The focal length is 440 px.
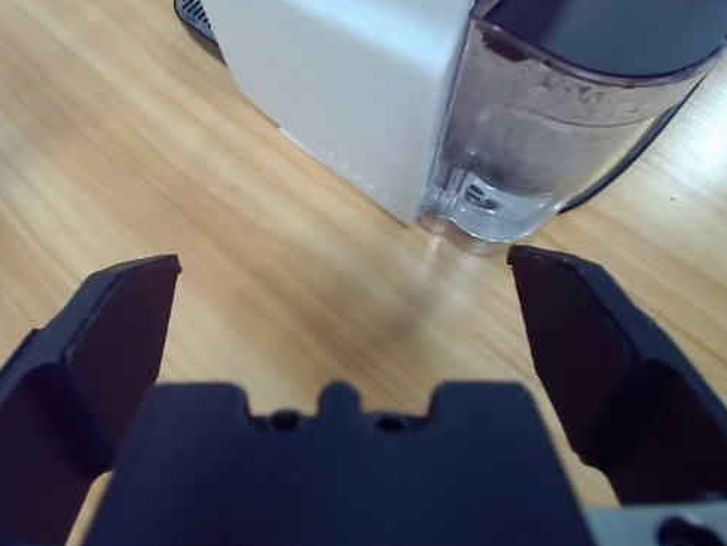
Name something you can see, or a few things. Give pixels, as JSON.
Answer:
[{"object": "water tank", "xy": [593, 95]}]

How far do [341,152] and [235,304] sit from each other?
0.122 meters

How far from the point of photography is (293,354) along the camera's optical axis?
0.281 m

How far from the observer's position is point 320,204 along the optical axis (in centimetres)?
31.4

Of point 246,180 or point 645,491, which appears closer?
point 645,491

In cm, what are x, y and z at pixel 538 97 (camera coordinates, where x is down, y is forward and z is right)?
(-6.0, 15.5, 6.0)

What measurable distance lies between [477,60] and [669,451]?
13.4 centimetres

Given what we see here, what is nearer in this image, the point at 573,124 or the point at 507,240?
the point at 573,124

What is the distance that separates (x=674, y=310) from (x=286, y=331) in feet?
0.807

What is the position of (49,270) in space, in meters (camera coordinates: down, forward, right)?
(-0.002, 0.300, -0.222)

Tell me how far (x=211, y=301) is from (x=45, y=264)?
0.127 metres

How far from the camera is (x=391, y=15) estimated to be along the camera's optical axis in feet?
0.543

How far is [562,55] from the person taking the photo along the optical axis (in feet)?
0.463

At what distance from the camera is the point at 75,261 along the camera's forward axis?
0.302 metres

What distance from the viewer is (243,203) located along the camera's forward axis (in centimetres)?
31.4

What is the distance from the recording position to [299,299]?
292mm

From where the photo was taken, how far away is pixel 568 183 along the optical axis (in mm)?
204
